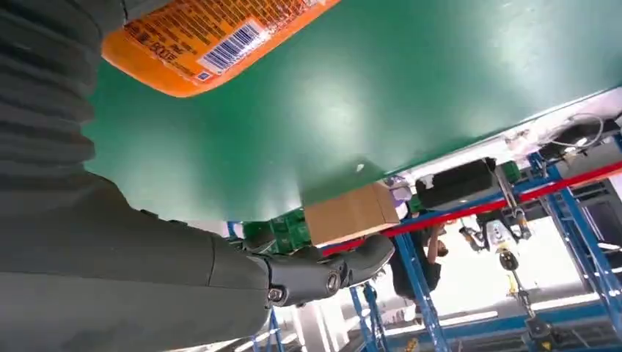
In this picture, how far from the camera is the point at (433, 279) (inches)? 105.4 inches.
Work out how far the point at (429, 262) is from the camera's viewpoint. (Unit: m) 2.709 meters.
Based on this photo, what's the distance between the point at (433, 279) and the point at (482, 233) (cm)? 141.6 centimeters.
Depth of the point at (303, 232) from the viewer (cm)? 283.1 centimeters.
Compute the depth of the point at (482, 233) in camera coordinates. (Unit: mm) 3688 millimeters.
